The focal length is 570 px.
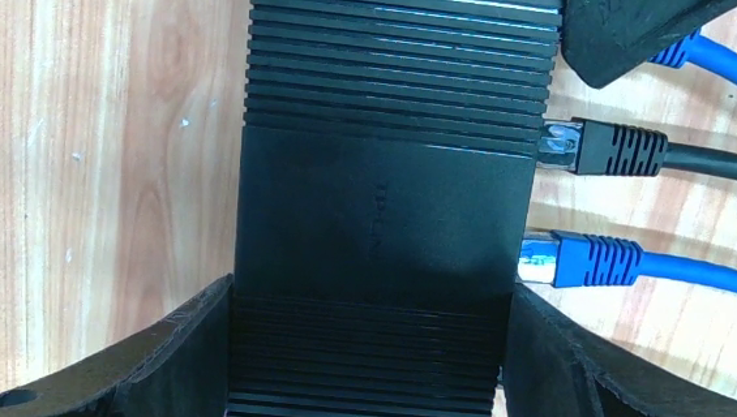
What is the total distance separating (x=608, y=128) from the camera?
130mm

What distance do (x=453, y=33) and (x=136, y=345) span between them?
0.277 feet

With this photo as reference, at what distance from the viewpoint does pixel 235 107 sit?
5.80 inches

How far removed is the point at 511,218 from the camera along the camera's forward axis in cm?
12.5

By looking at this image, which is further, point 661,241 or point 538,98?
point 661,241

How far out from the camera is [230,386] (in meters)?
0.13

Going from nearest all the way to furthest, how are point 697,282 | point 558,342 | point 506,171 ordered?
point 558,342
point 506,171
point 697,282

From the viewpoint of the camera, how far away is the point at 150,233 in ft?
0.51

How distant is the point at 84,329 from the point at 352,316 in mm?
84

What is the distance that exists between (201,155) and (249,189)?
3.4cm

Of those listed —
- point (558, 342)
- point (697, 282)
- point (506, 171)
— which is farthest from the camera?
point (697, 282)

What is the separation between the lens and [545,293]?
0.517 ft

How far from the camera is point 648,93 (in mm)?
147

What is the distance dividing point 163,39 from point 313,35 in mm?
50

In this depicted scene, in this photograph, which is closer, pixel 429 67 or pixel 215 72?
pixel 429 67

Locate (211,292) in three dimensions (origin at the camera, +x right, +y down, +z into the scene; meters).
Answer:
(-0.035, 0.019, 0.127)

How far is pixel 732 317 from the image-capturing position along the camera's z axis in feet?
0.52

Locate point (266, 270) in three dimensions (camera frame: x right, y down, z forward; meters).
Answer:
(-0.023, 0.014, 0.126)

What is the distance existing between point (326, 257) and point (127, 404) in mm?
58

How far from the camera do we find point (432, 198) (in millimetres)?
123

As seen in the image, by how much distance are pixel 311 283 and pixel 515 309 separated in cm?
4.6

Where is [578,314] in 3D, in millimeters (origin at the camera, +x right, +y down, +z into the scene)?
(60, 30, 159)
